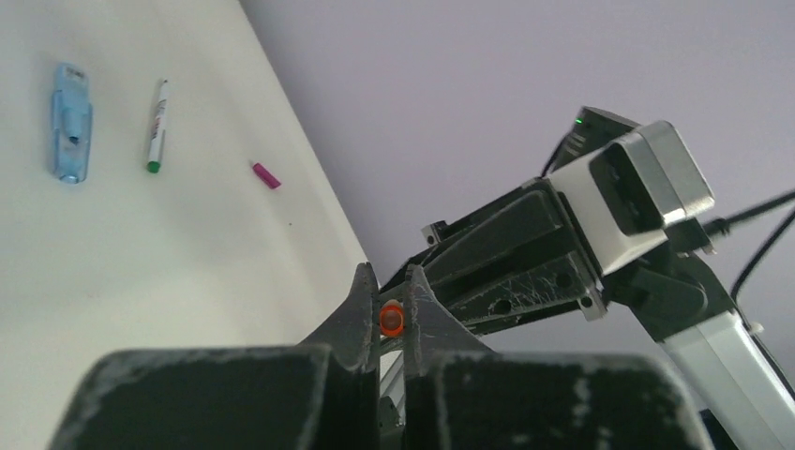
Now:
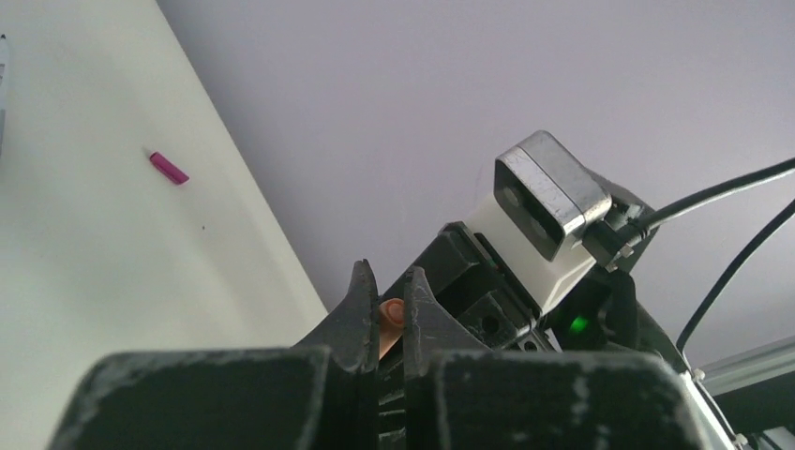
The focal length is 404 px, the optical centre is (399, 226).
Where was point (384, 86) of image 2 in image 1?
[445, 103]
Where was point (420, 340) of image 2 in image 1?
on the gripper
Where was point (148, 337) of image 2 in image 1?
[248, 299]
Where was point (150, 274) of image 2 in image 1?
[250, 254]
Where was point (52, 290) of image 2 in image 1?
[186, 255]
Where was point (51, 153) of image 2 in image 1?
[187, 162]
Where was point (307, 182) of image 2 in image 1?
[378, 191]
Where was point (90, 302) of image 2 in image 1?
[209, 268]
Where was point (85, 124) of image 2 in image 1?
[209, 142]
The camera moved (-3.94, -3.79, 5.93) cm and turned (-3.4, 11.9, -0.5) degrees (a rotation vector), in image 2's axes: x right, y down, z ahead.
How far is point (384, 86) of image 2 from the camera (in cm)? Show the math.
Same point in image 1: (445, 103)
Lens distortion: small
Without the rotation = (445, 103) rotated by (3.4, -11.9, 0.5) degrees = (362, 77)
Disparity in x = 362 - 384 = -22 px
Pixels from centre = 362 - 399 = -37 px
Depth = (focal length * move right - pixels from centre * move ahead) / disparity = (404 * (-3.94) - (-37) * 5.93) / (-22) = (-1591.76 - (-219.41)) / (-22) = -1372.35 / (-22) = 62.4 cm
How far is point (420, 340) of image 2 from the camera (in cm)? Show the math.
Same point in image 1: it moves with the camera, so can't triangulate
Depth ≈ 8.1 cm
